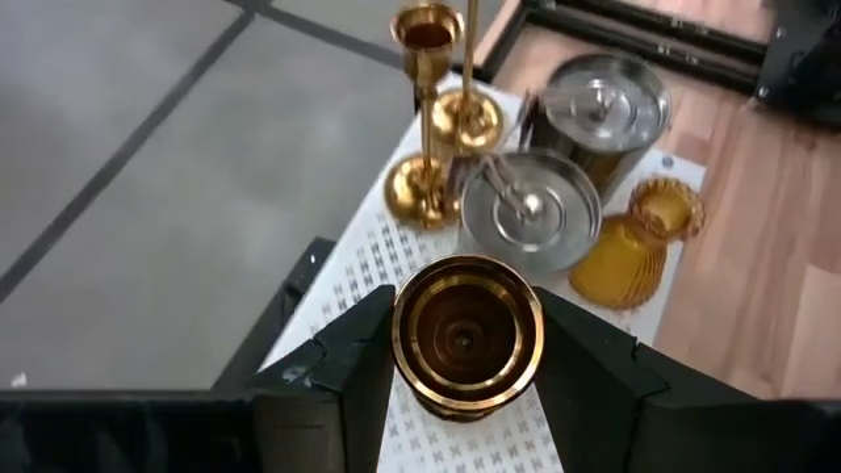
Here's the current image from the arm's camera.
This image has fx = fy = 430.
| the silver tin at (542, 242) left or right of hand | right |
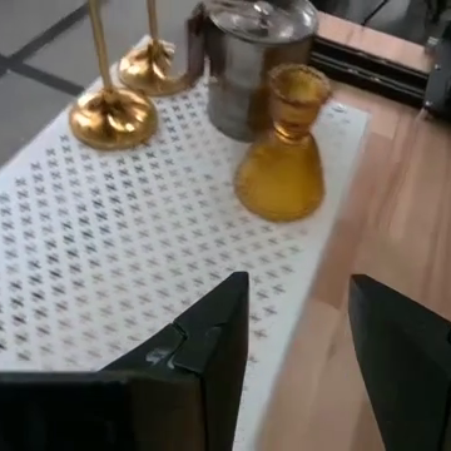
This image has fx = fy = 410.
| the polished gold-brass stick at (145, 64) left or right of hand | left |
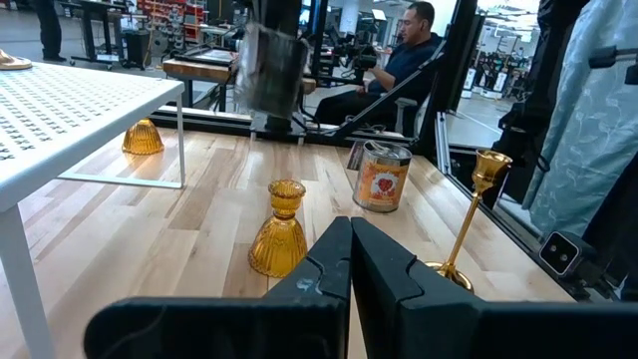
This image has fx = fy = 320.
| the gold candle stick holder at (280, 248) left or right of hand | left |
